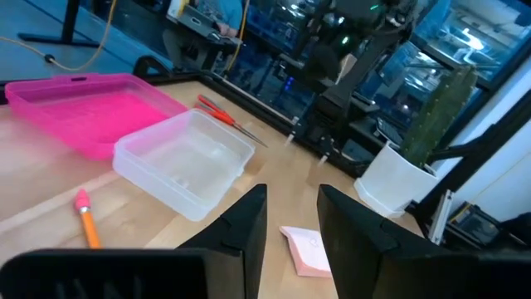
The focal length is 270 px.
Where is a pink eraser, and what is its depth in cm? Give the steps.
Location: (307, 246)
Opposite edges: (298, 228), (317, 276)
Apparent size = √((317 − 298)² + (276 − 228)²) = 52 px
Actual size ≈ 7.2 cm
Depth = focal length × actual size / apparent size = 270 × 7.2 / 52 = 37.4 cm
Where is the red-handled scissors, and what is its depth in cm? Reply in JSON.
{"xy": [209, 105], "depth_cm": 67.2}
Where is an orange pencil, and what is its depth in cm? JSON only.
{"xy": [81, 203], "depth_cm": 26.2}
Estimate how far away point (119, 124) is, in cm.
40.4
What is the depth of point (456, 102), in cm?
57.7
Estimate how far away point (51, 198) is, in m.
0.258
